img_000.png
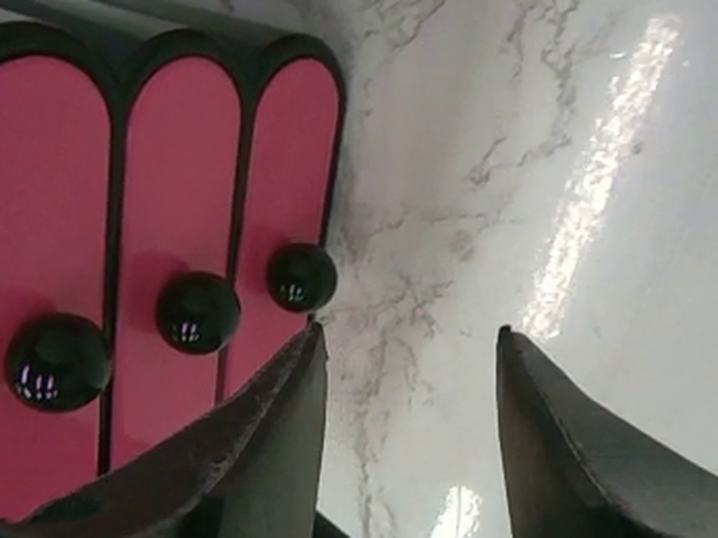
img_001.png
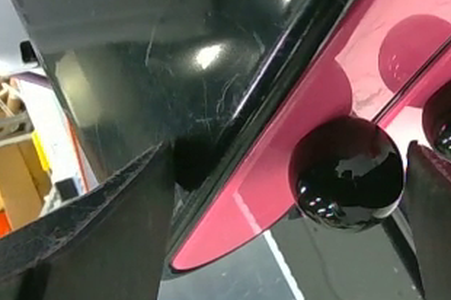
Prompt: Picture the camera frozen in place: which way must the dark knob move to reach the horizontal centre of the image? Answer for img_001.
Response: left

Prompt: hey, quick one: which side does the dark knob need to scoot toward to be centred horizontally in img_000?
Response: right

